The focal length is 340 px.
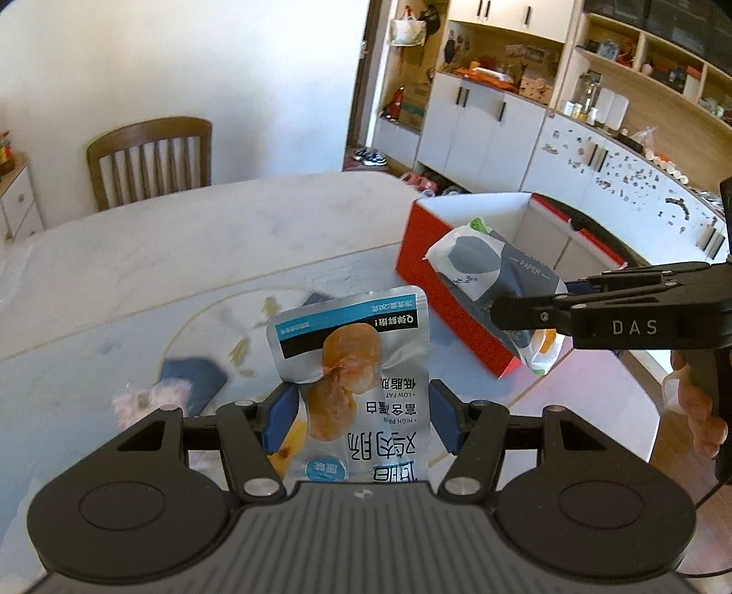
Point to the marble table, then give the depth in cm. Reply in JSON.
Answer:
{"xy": [183, 256], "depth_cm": 42.3}

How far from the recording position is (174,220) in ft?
1.591

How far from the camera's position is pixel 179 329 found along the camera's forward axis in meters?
0.334

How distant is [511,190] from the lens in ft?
6.667

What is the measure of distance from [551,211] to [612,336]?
1.549ft

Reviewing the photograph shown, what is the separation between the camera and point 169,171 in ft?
3.347

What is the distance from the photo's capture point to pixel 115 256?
40.0 cm

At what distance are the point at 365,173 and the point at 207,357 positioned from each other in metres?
0.562

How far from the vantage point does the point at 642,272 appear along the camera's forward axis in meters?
0.171

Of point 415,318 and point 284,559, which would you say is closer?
point 284,559

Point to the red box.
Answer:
[439,293]

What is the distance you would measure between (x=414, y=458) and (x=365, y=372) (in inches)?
1.70

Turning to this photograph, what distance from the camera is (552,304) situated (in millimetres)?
154

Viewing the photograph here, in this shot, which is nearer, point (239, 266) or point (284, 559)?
point (284, 559)

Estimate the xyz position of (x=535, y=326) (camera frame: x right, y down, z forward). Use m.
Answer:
(0.091, 0.012, 0.165)

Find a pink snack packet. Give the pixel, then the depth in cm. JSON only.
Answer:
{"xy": [147, 402], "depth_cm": 22.2}

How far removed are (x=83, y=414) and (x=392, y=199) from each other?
0.610 m

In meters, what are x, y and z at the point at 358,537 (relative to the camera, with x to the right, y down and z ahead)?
(-0.001, 0.038, 0.047)

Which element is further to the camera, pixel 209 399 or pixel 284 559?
pixel 209 399

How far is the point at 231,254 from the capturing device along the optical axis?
442 millimetres

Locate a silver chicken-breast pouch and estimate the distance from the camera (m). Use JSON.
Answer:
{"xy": [357, 366], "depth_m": 0.136}
